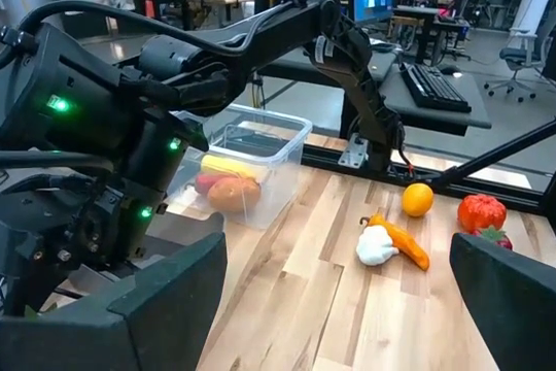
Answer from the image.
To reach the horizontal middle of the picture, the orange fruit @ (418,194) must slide left.
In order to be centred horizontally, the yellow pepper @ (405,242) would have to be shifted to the left.
